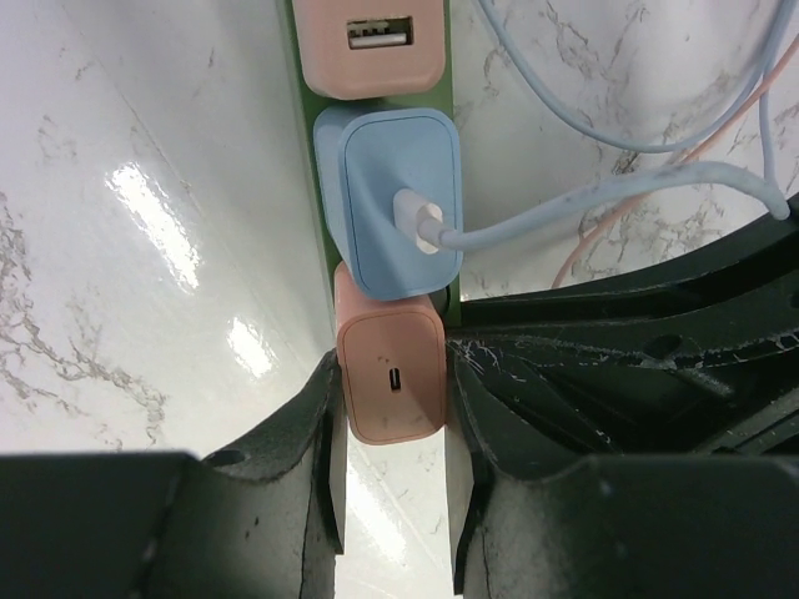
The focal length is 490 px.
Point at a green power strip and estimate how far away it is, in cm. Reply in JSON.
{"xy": [437, 99], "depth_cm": 13.4}
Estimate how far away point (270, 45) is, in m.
0.152
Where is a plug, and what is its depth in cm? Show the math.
Location: (365, 49)
Opposite edges: (300, 49), (445, 49)
Apparent size = 445 - 300 = 145 px
Physical size ≈ 3.1 cm
Depth = focal length * physical size / apparent size = 490 * 3.1 / 145 = 10.5 cm
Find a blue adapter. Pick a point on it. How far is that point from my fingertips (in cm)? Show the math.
Where the fingertips would meet: pixel (401, 362), depth ≈ 14.9 cm
Blue adapter: pixel (376, 152), depth ≈ 10.7 cm
Ahead = object depth - fingertip depth = 10.7 - 14.9 = -4.2 cm
Right of the fingertips ≈ -0.5 cm
Down from the fingertips ≈ -5.1 cm
Total distance = sqrt(ahead^2 + right^2 + down^2) = sqrt((-4.2)^2 + (-0.5)^2 + (-5.1)^2) = 6.6 cm
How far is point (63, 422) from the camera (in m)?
0.186
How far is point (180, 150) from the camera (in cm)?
15.8
